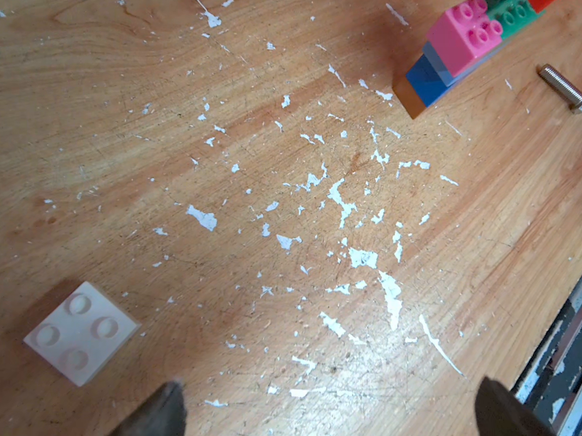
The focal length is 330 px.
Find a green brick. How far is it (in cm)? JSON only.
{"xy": [509, 13], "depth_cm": 21.0}
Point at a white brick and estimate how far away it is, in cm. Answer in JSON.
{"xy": [80, 332], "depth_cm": 15.6}
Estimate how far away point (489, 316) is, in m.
0.27
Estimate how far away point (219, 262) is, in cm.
20.5
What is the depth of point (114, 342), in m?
0.16
